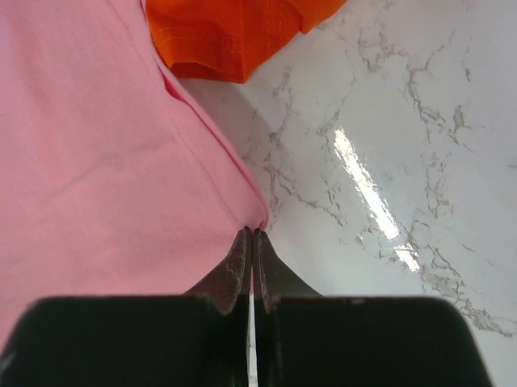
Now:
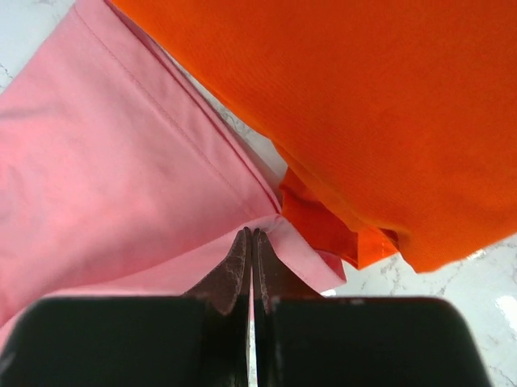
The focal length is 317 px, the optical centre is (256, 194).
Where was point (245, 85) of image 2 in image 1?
out of view
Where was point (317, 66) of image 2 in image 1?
out of view
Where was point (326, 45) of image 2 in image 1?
out of view
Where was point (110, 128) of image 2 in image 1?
out of view
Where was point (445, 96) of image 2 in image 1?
out of view
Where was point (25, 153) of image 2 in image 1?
out of view
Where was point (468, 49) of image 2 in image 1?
out of view
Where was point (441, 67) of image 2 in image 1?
out of view
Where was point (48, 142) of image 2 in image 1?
out of view
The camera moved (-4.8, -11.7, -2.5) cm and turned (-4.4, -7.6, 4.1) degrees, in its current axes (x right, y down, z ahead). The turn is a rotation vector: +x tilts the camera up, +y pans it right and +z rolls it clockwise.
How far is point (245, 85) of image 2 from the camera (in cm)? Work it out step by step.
Same point in image 1: out of view, so can't triangulate
Depth by eye ≈ 12.7 cm
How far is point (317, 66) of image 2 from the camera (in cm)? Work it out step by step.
Same point in image 1: out of view, so can't triangulate
Depth by eye ≈ 11.5 cm
